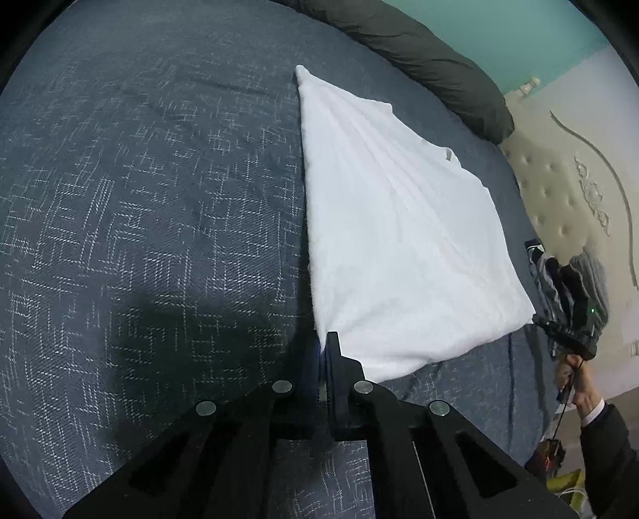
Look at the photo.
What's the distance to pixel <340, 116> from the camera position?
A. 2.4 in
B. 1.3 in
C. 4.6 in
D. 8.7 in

D

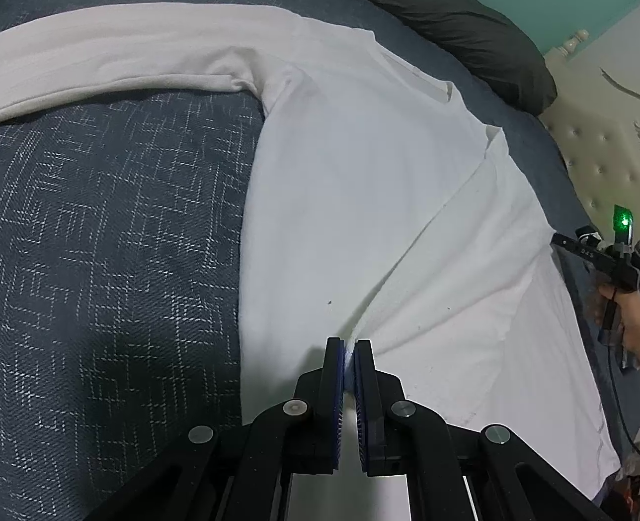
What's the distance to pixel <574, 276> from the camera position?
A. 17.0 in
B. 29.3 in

A

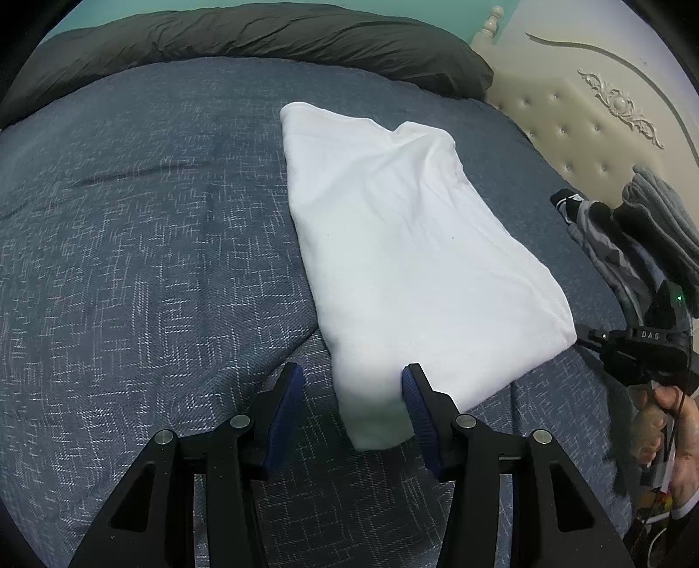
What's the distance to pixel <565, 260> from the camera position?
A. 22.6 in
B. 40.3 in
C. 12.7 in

C

